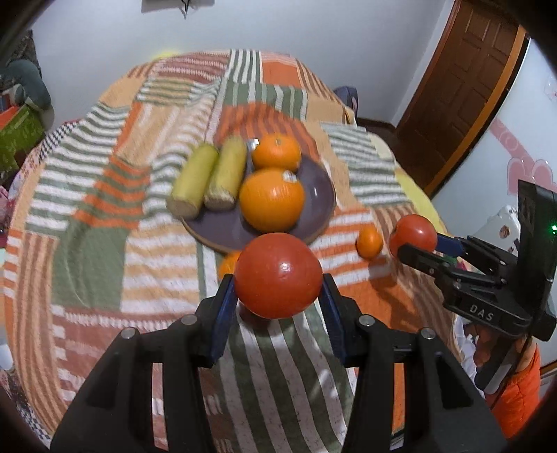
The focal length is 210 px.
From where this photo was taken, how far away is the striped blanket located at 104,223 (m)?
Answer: Close to 0.190 meters.
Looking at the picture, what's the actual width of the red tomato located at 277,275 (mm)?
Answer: I'd put it at 44 millimeters.
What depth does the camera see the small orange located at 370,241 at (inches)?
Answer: I'd estimate 8.8 inches.
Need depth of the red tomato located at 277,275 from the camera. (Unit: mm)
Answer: Roughly 94 millimeters.
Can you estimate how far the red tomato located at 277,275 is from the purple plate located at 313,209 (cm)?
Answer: Somewhere around 16.5 centimeters.
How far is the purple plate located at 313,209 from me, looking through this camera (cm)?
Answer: Roughly 24.9 centimeters.
